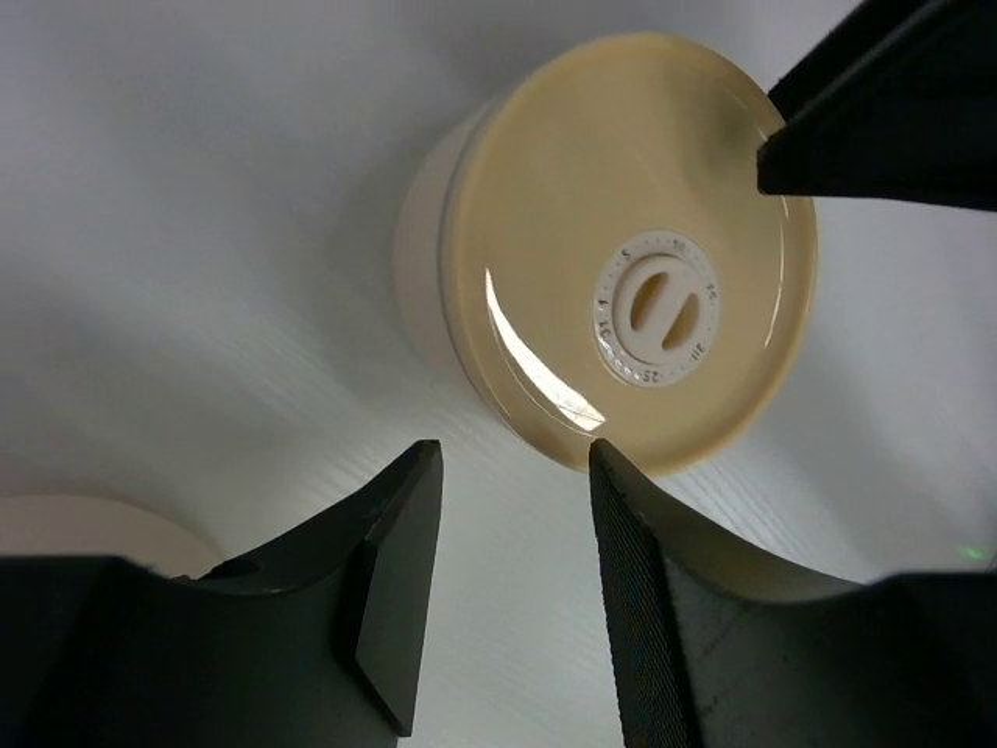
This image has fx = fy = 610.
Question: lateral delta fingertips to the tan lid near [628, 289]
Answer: right 30 millimetres

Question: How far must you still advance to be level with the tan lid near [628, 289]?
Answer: 35 millimetres

